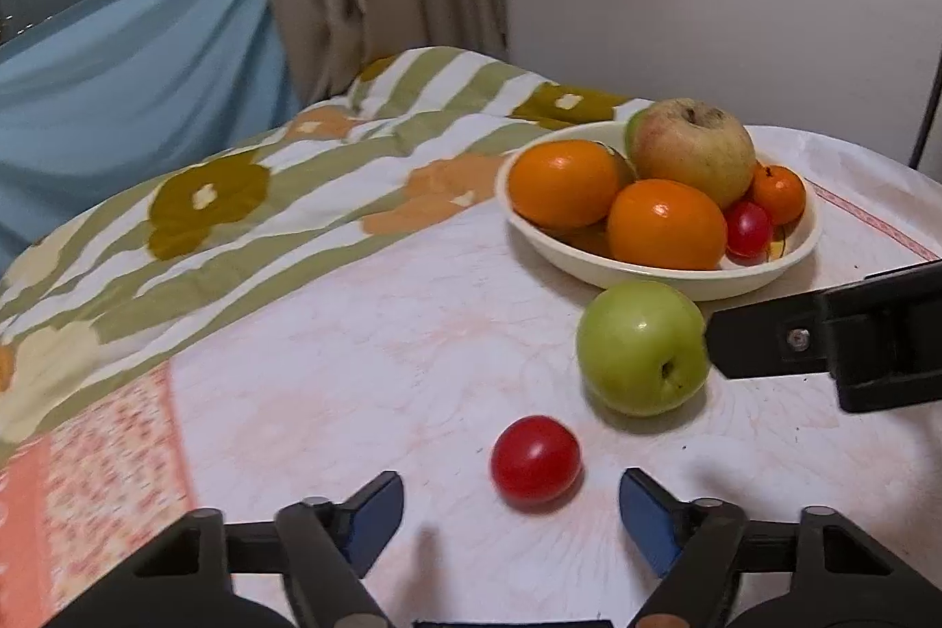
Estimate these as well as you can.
### If you guide a person sharing the camera's view toward the round green apple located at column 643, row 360 by clock directions, with 12 straight ahead, is it closer to 9 o'clock or 3 o'clock?
Options: 9 o'clock | 3 o'clock
3 o'clock

### Which way should the camera pan to bring the white bowl located at column 734, row 280 to the middle of the frame: left or right?
Options: left | right
right

### If the camera turned away from the round green apple by mistake, from which edge of the view would the round green apple leave, right or left?
Options: right | left
right

### If one sentence says the white bowl located at column 734, row 280 is not left of centre and another says the white bowl located at column 734, row 280 is not right of centre, which sentence is correct, the second or the first?
Options: the first | the second
the first

